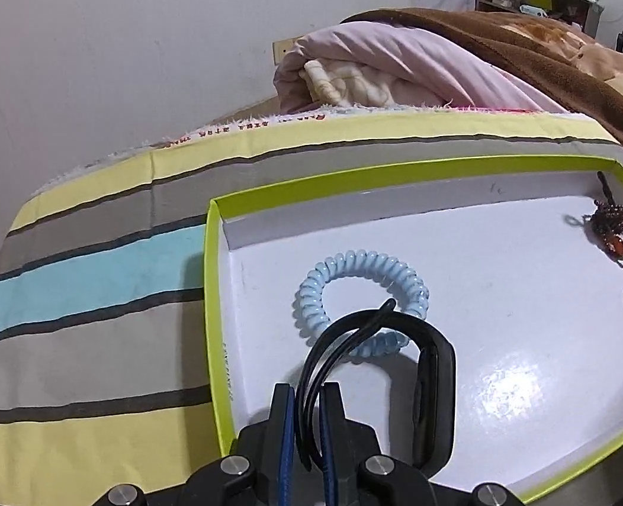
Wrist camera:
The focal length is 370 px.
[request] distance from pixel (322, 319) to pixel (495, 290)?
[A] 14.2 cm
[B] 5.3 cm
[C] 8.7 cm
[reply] [C] 8.7 cm
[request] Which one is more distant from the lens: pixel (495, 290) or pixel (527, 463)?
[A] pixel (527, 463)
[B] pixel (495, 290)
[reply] [B] pixel (495, 290)
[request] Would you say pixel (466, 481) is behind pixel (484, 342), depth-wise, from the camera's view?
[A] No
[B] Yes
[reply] [A] No
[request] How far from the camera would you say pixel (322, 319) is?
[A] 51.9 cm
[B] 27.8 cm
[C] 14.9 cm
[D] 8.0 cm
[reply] [C] 14.9 cm
